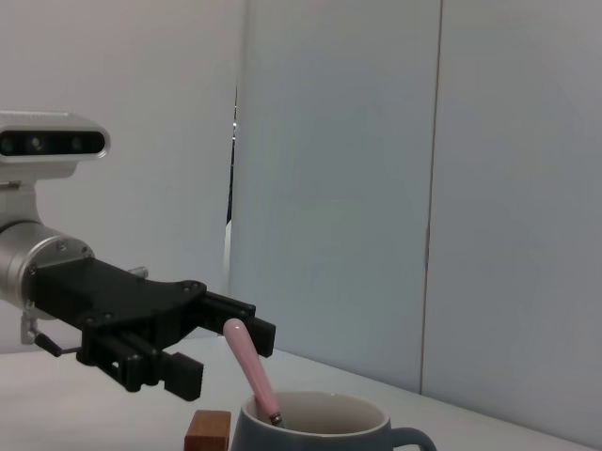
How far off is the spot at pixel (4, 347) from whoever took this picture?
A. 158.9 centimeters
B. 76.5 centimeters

B. 76.5 centimeters

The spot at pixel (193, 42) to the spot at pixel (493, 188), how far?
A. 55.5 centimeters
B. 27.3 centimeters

A. 55.5 centimeters

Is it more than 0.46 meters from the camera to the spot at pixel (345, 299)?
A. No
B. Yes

B. Yes

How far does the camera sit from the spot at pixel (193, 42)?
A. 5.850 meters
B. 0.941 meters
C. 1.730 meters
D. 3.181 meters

B. 0.941 meters

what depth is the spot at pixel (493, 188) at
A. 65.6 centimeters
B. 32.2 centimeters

A. 65.6 centimeters

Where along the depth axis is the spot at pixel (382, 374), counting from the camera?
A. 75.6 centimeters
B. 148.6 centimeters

A. 75.6 centimeters

